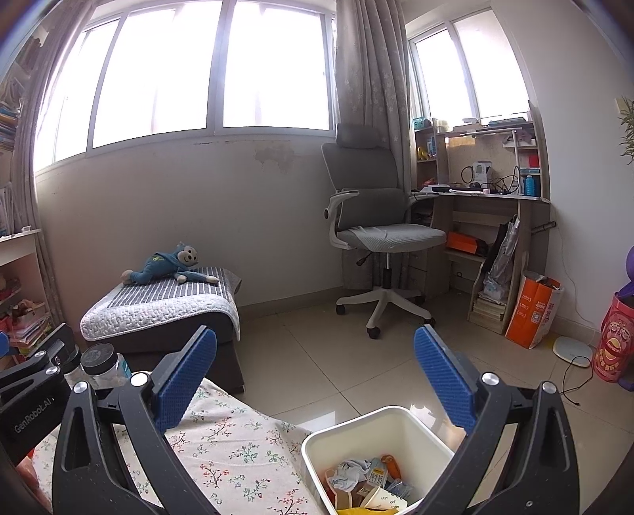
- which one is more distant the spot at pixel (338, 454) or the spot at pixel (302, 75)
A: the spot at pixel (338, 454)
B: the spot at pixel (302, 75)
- B: the spot at pixel (302, 75)
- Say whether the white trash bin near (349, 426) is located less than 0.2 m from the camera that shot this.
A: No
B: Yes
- A: No
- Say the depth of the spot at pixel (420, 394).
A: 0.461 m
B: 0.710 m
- B: 0.710 m
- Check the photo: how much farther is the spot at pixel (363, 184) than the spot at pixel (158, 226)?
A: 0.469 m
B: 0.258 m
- B: 0.258 m
